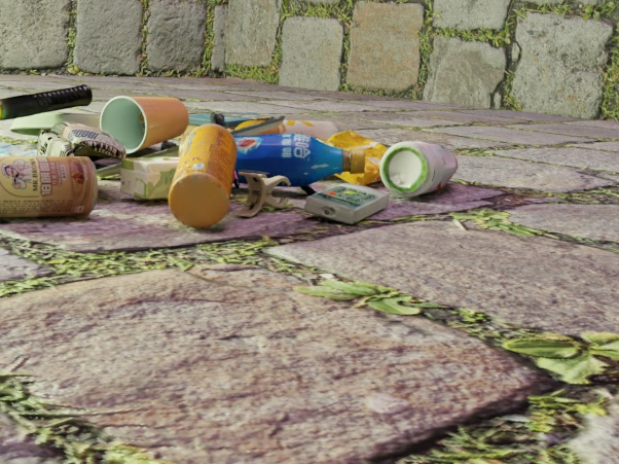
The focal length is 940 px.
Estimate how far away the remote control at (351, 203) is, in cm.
102.3
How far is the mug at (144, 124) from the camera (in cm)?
131.1
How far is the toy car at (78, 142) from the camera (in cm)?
126.3
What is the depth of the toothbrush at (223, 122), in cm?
106.7
